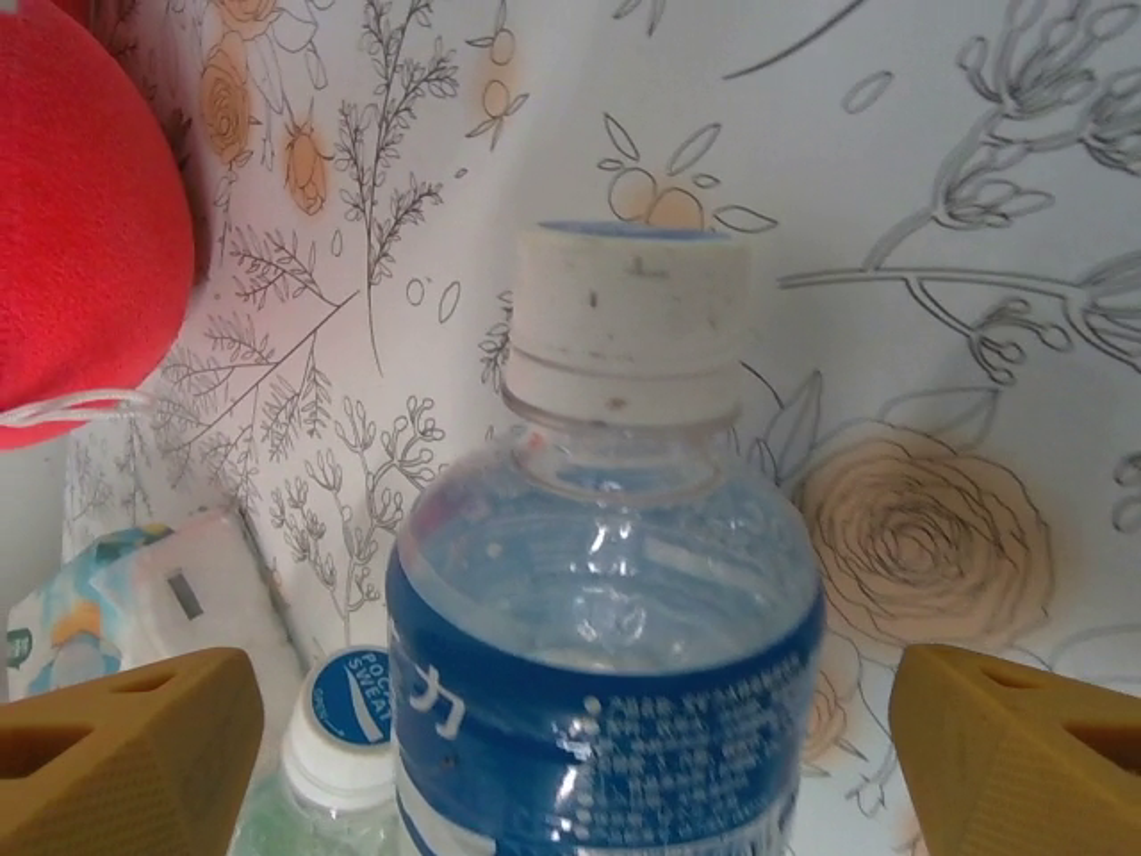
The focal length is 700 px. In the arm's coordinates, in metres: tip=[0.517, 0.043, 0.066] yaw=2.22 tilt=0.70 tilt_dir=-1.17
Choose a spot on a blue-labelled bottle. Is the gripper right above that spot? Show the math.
Blue-labelled bottle: pixel (608, 625)
Where the gripper would land: (576, 682)
Error right in the image ≈ 0.010 m
Error up in the image ≈ 0.016 m
Image right, in the arm's axes = (cos(yaw), sin(yaw)) = (cos(2.22), sin(2.22)) = (-0.605, 0.797)
Image up, in the arm's axes = (-sin(yaw), cos(yaw)) = (-0.797, -0.605)
Move = error right · image right + error up · image up = 0.010 · (-0.605, 0.797) + 0.016 · (-0.797, -0.605) = (-0.019, -0.002) m
Goal = tip + move = (0.517, 0.043) + (-0.019, -0.002) = (0.498, 0.041) m
Length of the move = √((-0.019)² + (-0.002)²) = 0.019 m
Lined up (within 0.02 m)? 0.019 < 0.02, so yes
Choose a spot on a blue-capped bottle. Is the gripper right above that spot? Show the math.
Blue-capped bottle: pixel (348, 714)
Where the gripper would land: (576, 682)
Error right in the image ≈ -0.071 m
Error up in the image ≈ -0.046 m
Image right, in the arm's axes = (cos(yaw), sin(yaw)) = (cos(2.22), sin(2.22)) = (-0.605, 0.797)
Image up, in the arm's axes = (-sin(yaw), cos(yaw)) = (-0.797, -0.605)
Move = error right · image right + error up · image up = -0.071 · (-0.605, 0.797) + (-0.046) · (-0.797, -0.605) = (0.080, -0.029) m
Goal = tip + move = (0.517, 0.043) + (0.080, -0.029) = (0.597, 0.014) m
Length of the move = √(0.080² + (-0.029)²) = 0.085 m
Lined up (within 0.02 m)? 0.085 ≥ 0.02, so no
